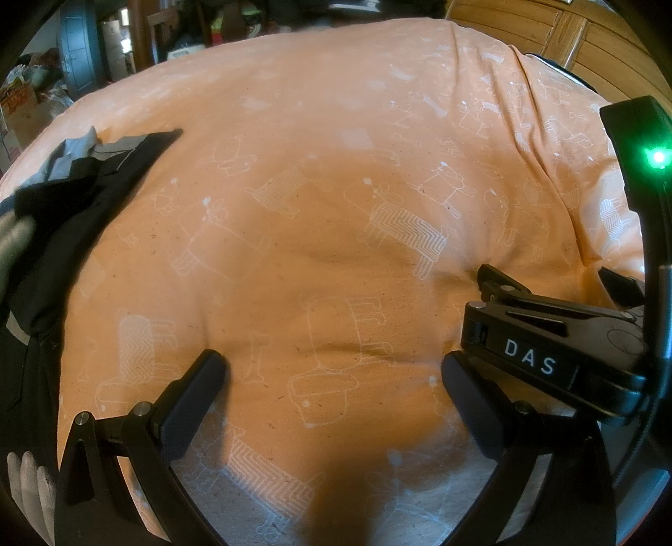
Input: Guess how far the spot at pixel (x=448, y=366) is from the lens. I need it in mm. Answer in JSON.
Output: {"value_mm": 103}
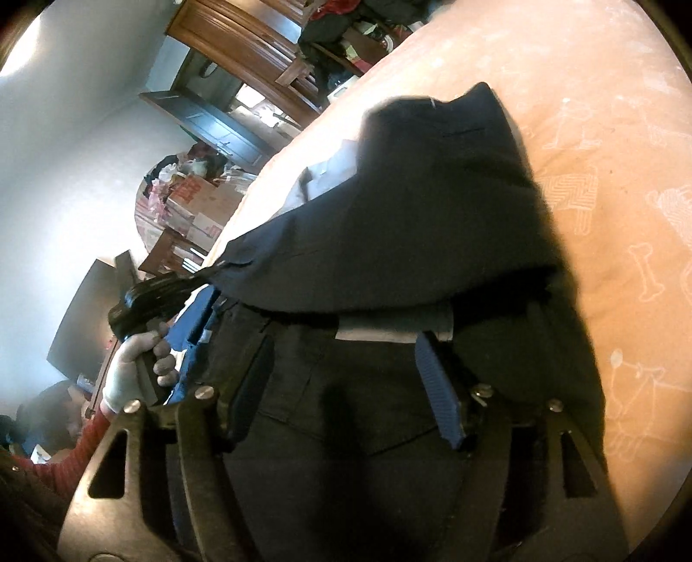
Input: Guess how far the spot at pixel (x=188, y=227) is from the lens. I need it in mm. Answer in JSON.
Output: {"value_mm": 1730}
